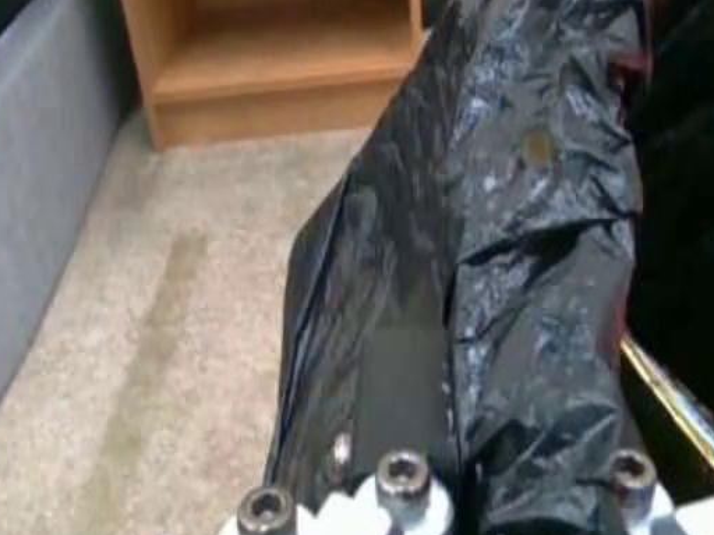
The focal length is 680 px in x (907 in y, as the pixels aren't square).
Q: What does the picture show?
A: A shiny, crumpled black plastic bag or sheet in front of the gripper, above a beige speckled floor with a wooden shelf unit behind.
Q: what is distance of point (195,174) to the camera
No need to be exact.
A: 97 centimetres
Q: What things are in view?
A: Black plastic, metal bolts on white parts, a wooden shelf unit, a grey panel and a beige floor.
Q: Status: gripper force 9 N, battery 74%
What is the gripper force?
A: 9 N
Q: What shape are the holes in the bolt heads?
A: Hexagonal
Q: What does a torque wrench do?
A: It tightens a fastener to a set amount of torque.
